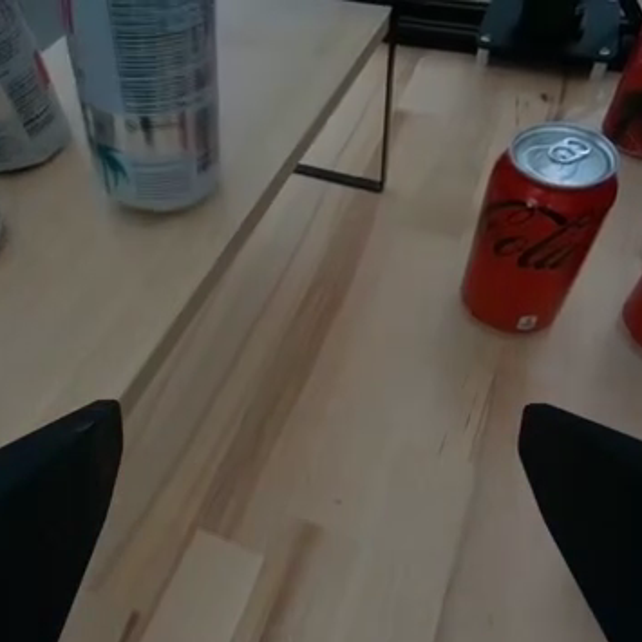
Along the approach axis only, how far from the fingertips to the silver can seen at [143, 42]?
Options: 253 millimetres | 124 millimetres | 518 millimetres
124 millimetres
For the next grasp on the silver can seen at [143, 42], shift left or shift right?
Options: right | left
left
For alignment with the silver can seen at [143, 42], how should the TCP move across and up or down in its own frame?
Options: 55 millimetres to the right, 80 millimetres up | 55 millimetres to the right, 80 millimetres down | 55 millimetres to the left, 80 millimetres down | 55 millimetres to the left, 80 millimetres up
55 millimetres to the left, 80 millimetres up
